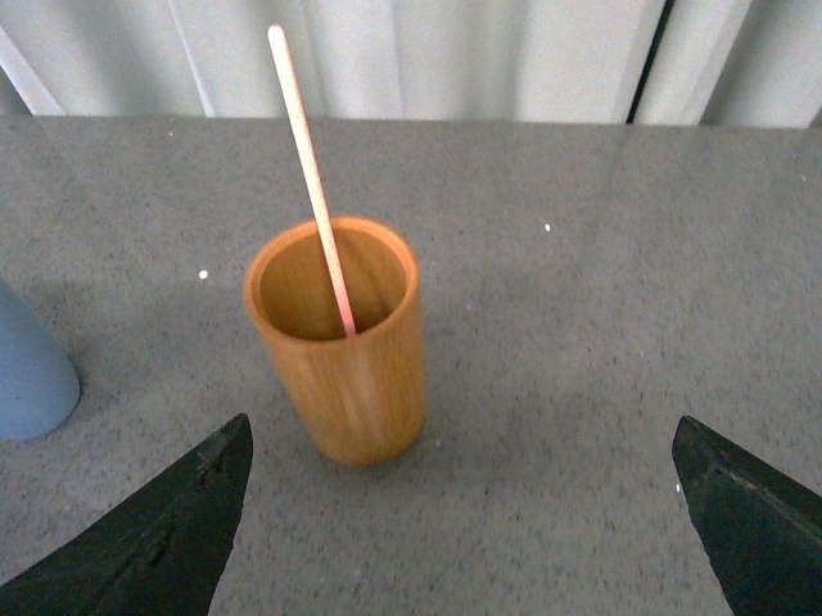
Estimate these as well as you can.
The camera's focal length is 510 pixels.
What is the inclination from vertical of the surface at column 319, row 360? approximately 1 deg
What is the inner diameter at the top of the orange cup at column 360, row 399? approximately 7.3 cm
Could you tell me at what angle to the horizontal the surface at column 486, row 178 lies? approximately 0 deg
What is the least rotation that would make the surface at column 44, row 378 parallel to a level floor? approximately 82 deg
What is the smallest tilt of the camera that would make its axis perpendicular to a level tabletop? approximately 38 deg
